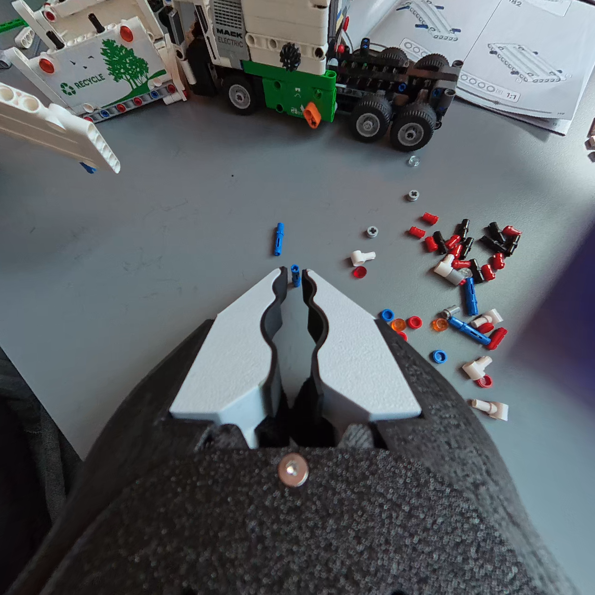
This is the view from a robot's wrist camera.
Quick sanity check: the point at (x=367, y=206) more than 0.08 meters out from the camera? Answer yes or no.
Yes.

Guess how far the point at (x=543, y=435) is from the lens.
Estimated at 13.3 centimeters.

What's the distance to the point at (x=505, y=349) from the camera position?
Roughly 14.8 centimeters from the viewpoint.

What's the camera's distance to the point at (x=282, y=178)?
The camera is 19.8 centimeters from the point at (x=282, y=178).

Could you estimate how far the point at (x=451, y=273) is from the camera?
It's roughly 15.8 centimeters from the lens.

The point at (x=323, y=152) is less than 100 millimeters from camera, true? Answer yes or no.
No.

